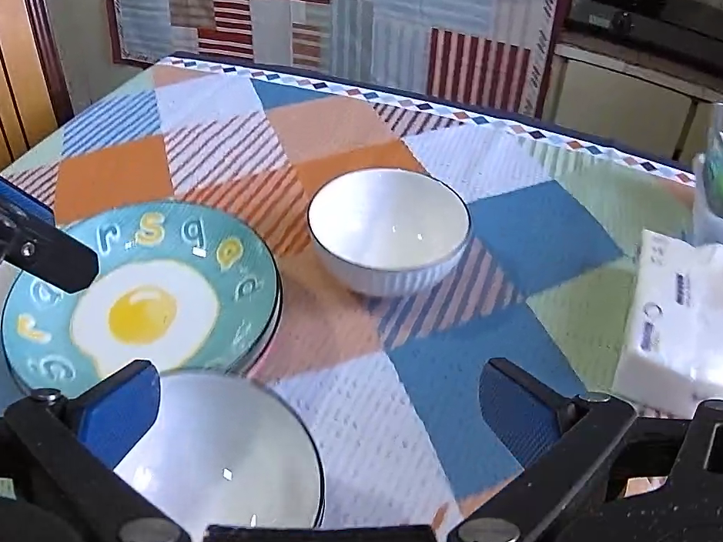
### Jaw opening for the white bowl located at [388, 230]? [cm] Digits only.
11.6

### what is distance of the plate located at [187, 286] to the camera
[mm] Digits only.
418

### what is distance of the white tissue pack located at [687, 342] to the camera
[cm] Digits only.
32.1

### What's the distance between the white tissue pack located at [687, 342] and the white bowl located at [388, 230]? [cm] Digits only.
24.5

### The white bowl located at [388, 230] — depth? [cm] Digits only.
45.5

